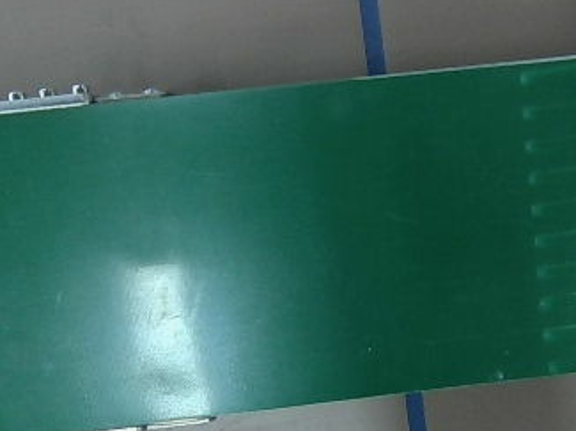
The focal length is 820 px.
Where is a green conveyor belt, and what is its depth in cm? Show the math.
Position in the image: (215, 252)
Endpoints: (440, 72), (472, 382)
Span in pixels = √((472 - 440)² + (382 - 72)²) = 312 px
Physical span ≈ 14.7 cm
Depth = focal length × physical span / span in pixels = 820 × 14.7 / 312 = 38.6 cm
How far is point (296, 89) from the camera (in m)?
0.37
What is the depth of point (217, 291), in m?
0.39
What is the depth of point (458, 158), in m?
0.38
